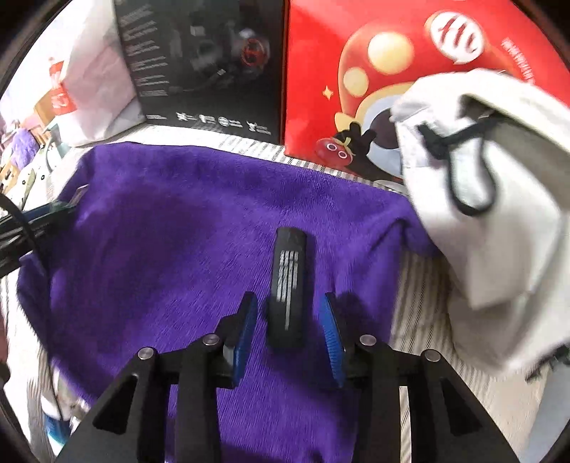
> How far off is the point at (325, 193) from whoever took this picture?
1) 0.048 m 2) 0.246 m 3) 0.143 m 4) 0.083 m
3) 0.143 m
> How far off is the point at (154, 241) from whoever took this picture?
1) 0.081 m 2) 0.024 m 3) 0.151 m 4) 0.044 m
3) 0.151 m
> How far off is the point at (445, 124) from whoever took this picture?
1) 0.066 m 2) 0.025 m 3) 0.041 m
1) 0.066 m
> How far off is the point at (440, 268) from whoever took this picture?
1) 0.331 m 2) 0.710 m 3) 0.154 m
3) 0.154 m
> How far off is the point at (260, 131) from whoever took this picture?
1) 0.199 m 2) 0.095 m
1) 0.199 m
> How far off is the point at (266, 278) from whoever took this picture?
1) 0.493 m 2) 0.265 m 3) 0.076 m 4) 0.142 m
4) 0.142 m
